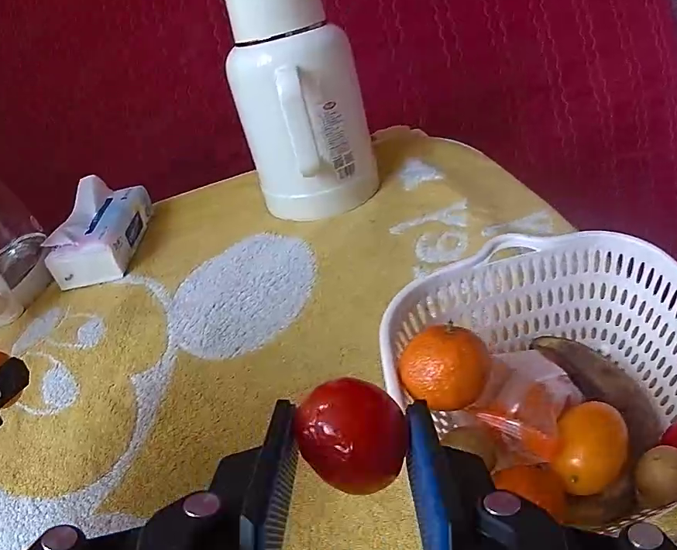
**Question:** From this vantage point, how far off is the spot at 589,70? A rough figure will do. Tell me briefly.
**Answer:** Roughly 81 centimeters.

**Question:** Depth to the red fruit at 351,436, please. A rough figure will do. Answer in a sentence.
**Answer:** The depth is 10 centimeters.

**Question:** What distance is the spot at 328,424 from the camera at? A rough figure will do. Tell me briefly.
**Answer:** Maybe 11 centimeters.

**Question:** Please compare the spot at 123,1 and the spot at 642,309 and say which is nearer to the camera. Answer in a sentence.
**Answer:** The spot at 642,309 sits closer.

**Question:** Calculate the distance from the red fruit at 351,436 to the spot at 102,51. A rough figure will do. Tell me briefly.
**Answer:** Roughly 93 centimeters.

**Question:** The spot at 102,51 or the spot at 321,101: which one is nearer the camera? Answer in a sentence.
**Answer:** The spot at 321,101 is closer to the camera.

